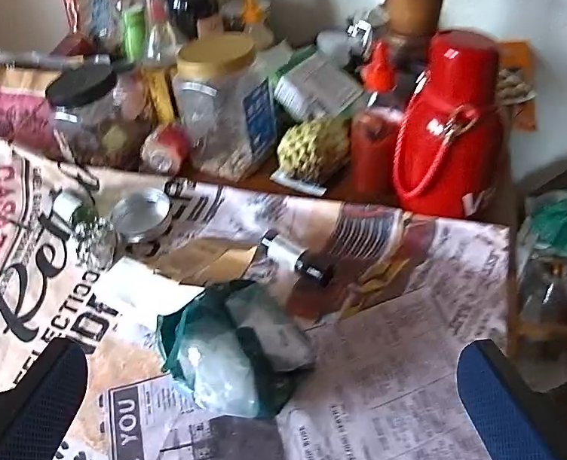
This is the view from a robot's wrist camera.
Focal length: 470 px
Question: Depth estimate for point (381, 234), please. Tell me briefly.
Answer: 0.477m.

Question: Estimate how far from the lens point (147, 197) is. Tell me briefly.
Answer: Looks like 0.528m.

Question: Work out whether point (229, 357) or point (86, 277) is the more distant one. Answer in a sentence.
Answer: I'd go with point (86, 277).

